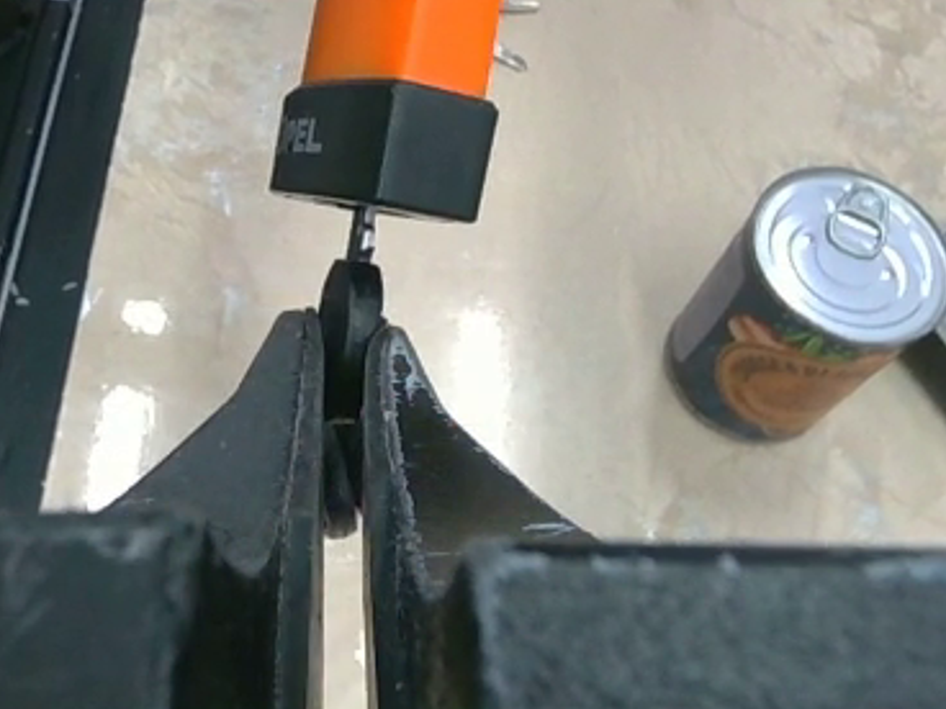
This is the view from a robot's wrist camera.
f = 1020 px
What size is the tin can near (834, 273) along its longest edge?
Answer: Around 12.2 cm, longest side.
What distance separates the tin can near (834, 273) from the camera?
Answer: About 36.2 cm.
The tin can near (834, 273) — how wide is it in reality?
Answer: Looks like 6.8 cm.
